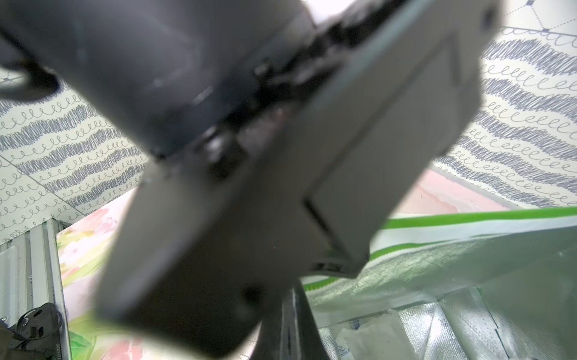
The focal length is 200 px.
Depth to the surface at (57, 220), please. Answer in inches. Number only.

18.8

I'd like to know the distance between the surface at (57, 220) and the surface at (422, 188). Answer in inches. Number only.

33.6

does the camera sit more than 6 inches from the surface at (430, 344)

yes

Next: the surface at (45, 336) or the surface at (460, 186), which is closer to the camera?

surface at (45, 336)

Along the viewing direction, how far away is the surface at (422, 188)? Answer in inches. Number only.

17.8

I want to know how far the surface at (93, 280) is from the camera. Answer in inches. Number only.

14.8

please estimate depth for the surface at (53, 306)
Answer in inches. Number only.

13.5

